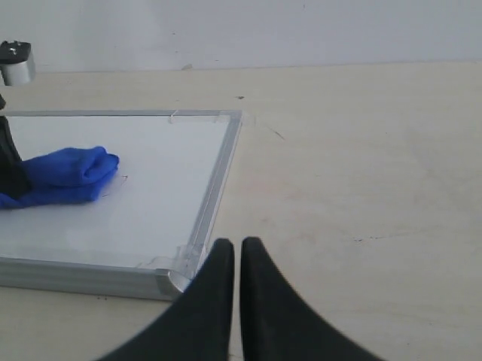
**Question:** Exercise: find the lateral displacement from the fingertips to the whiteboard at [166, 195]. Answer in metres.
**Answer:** Left 0.072 metres.

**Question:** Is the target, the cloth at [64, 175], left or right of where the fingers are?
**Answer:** Left.

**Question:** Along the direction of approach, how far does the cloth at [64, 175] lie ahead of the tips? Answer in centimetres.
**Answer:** 24.5 centimetres.

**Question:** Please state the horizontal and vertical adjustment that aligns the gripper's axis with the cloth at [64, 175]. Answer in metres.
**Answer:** Left 0.171 metres and down 0.067 metres.

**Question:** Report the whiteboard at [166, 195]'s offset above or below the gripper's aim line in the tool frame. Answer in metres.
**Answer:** Down 0.091 metres.

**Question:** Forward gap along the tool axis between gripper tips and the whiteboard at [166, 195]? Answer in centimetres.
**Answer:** 24.6 centimetres.

